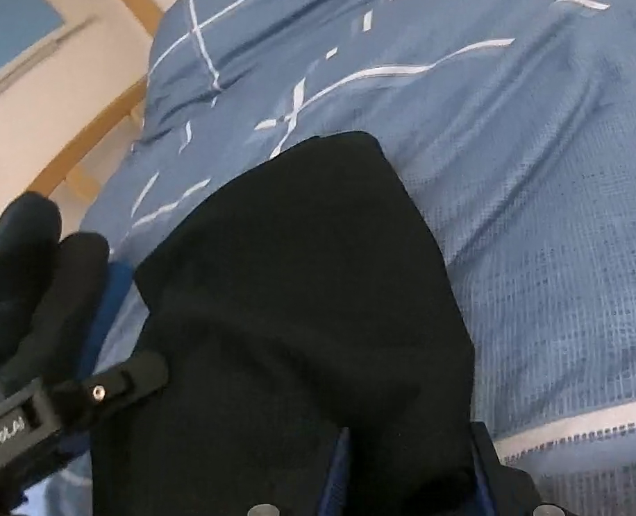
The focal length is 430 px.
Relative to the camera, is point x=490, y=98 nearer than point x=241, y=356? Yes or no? no
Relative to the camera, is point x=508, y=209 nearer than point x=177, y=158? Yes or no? yes
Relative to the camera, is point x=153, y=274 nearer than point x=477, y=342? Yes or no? no
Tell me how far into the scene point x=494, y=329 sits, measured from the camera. approximately 12.8 cm
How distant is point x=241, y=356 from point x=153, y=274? approximately 11.0 cm
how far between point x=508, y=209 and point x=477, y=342 approximately 6.5 cm
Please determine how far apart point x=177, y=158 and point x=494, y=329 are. approximately 52.9 cm
